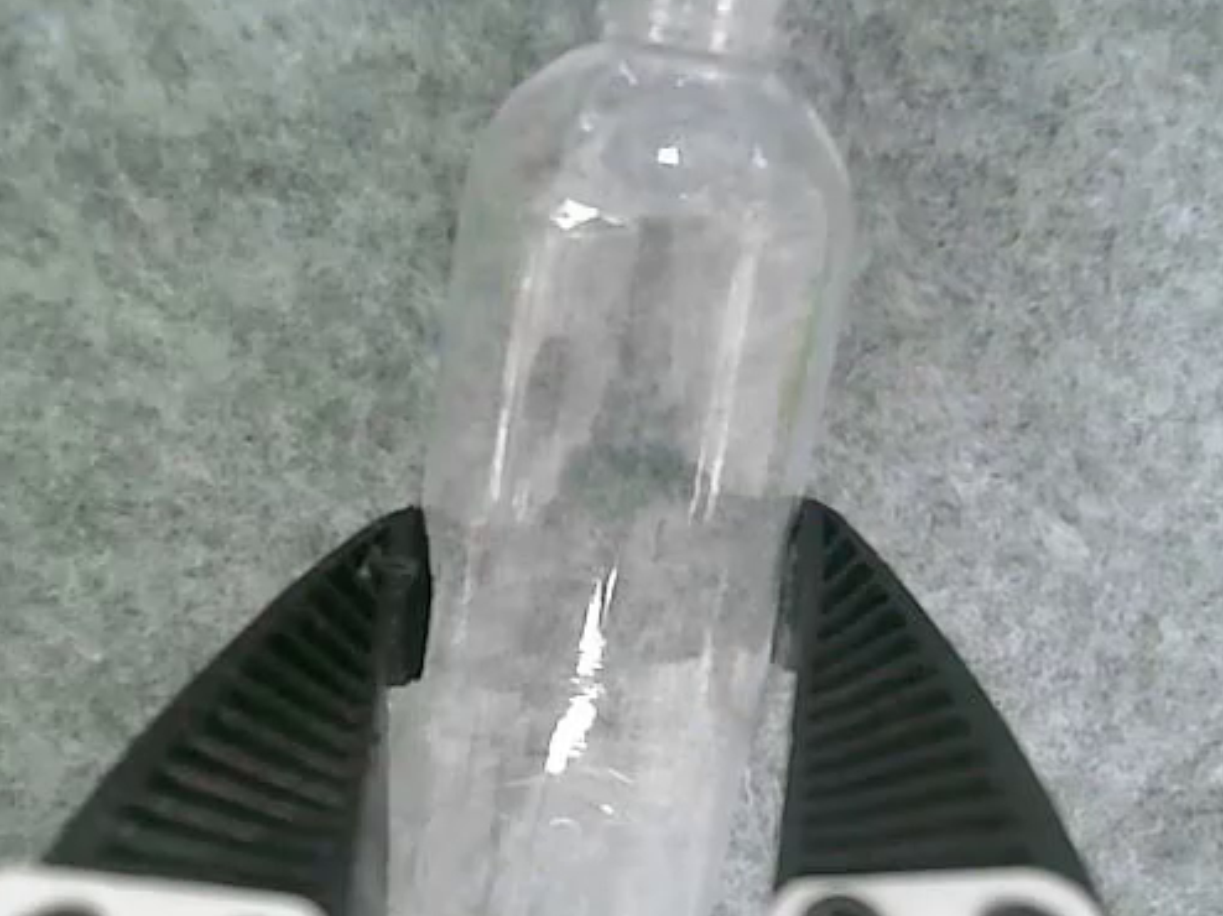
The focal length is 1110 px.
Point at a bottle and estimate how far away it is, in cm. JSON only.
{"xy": [654, 236], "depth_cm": 12.9}
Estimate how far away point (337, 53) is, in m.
0.13
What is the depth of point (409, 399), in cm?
13.8
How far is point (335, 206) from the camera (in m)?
0.13
